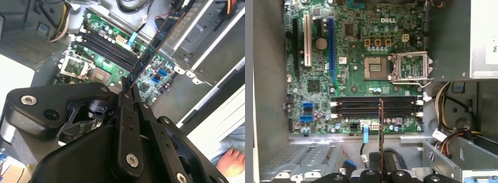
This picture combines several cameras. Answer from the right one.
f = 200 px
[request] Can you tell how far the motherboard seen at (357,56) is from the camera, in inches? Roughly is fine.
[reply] 14 inches
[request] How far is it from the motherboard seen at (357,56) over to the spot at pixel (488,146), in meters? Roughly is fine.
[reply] 0.25 meters
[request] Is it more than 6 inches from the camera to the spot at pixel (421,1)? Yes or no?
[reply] yes
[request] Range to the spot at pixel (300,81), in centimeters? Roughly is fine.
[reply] 35 centimeters
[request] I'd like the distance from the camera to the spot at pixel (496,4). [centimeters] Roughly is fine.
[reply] 23 centimeters
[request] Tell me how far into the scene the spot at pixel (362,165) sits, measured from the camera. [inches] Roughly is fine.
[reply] 15 inches
